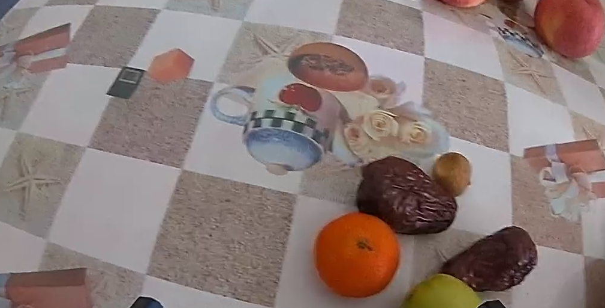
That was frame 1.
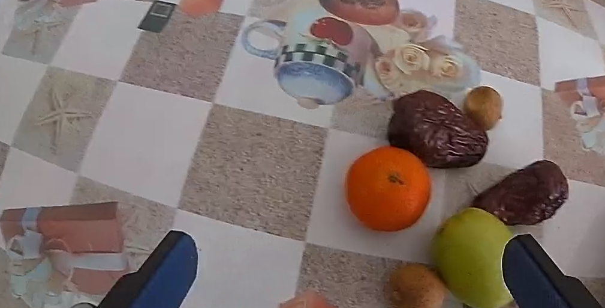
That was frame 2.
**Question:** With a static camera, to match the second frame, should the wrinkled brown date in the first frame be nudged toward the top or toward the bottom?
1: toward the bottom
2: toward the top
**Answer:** 2

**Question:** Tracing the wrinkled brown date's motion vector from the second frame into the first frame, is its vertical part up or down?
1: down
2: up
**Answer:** 1

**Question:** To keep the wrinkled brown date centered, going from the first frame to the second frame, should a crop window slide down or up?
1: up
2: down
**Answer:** 1

